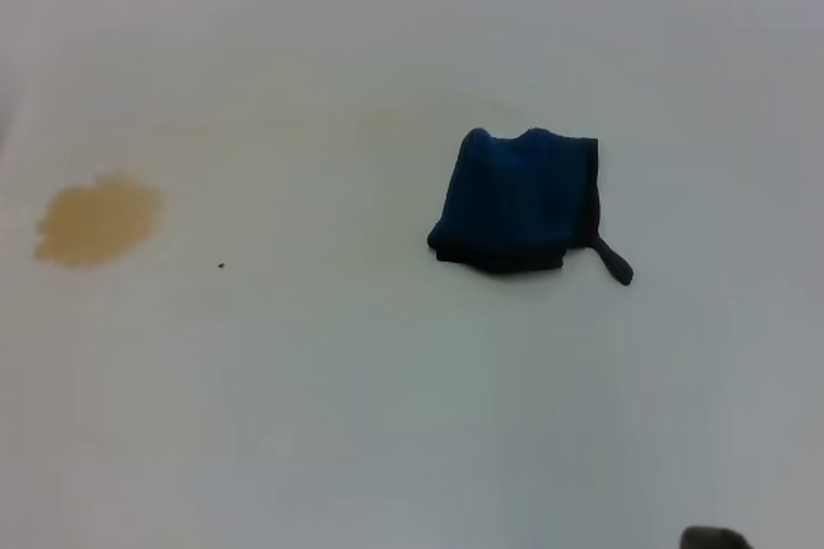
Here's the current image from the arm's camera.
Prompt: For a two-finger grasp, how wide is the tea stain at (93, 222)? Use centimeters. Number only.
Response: 8.4

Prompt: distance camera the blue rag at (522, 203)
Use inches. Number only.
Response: 23.6

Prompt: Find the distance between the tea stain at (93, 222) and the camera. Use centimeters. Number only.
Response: 60.8

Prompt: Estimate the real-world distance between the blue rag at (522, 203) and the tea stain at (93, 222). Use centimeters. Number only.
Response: 29.7

